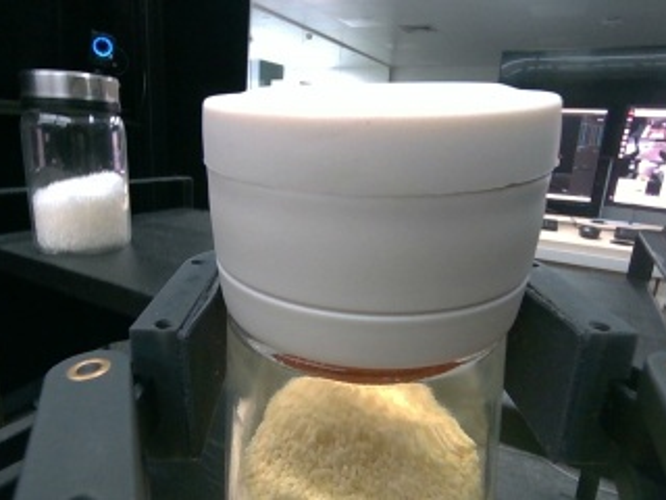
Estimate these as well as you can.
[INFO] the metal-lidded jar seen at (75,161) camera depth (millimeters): 245
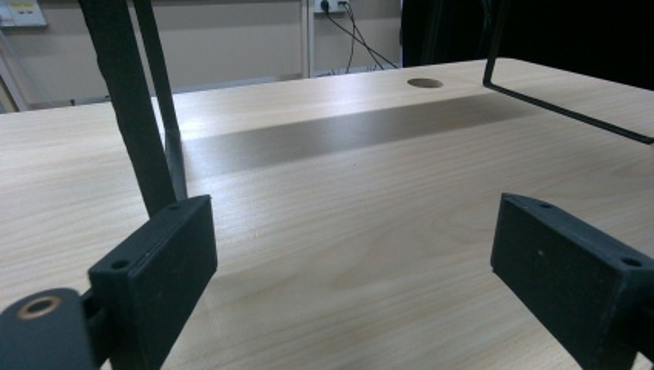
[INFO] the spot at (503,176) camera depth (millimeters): 211
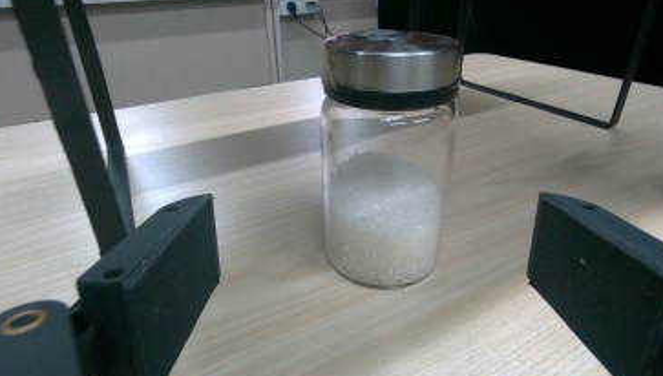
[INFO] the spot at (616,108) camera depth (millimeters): 329
